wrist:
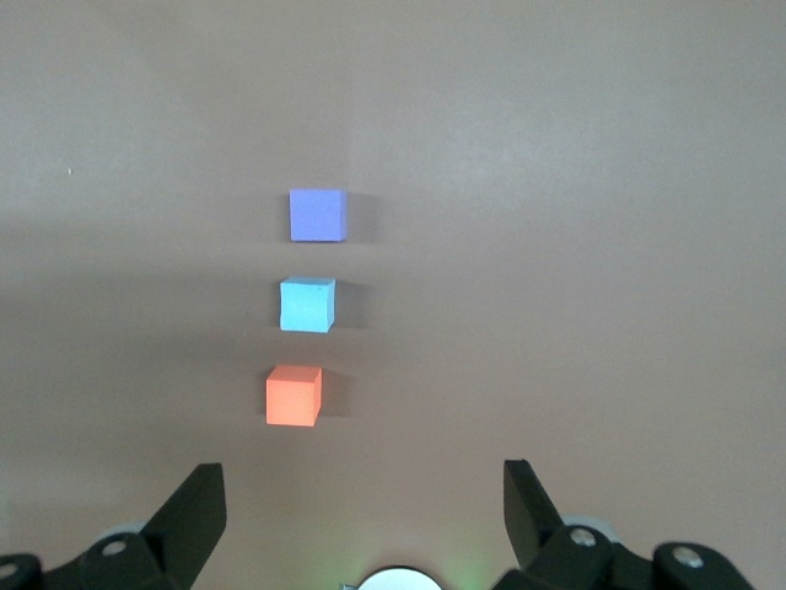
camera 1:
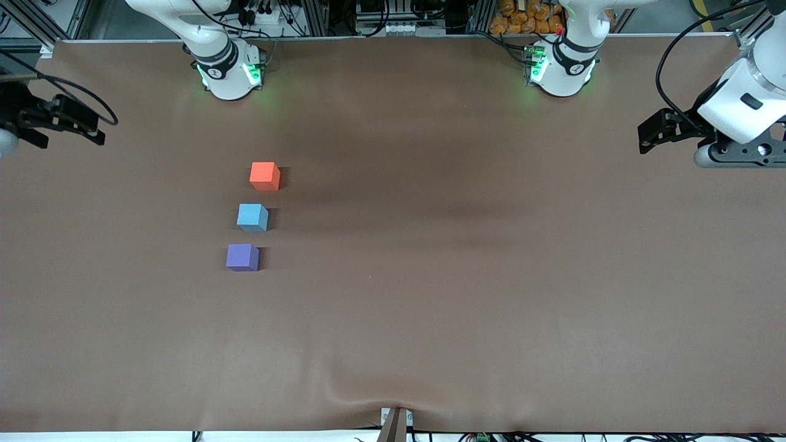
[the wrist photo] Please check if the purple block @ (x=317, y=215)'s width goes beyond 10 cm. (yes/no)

no

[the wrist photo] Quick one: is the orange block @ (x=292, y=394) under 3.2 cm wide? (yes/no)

no

